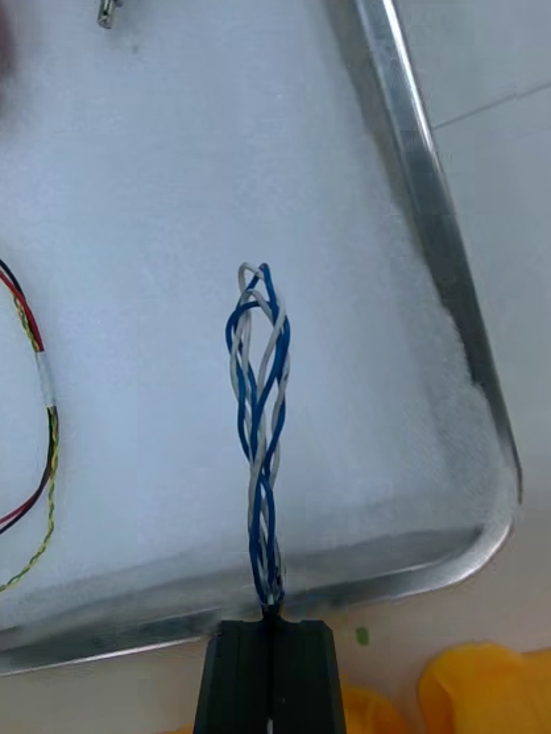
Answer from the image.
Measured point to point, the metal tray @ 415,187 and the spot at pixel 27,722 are 30.4 cm apart.
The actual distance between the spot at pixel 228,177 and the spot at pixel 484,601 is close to 20.2 cm.
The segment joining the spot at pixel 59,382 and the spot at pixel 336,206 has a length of 13.6 cm.
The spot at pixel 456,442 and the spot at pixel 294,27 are 16.9 cm apart.
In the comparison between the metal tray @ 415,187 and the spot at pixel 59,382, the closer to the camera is the metal tray @ 415,187.
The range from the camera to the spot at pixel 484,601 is 21.3 cm.
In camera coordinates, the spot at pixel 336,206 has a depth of 20.0 cm.
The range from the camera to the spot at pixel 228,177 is 20.4 cm.
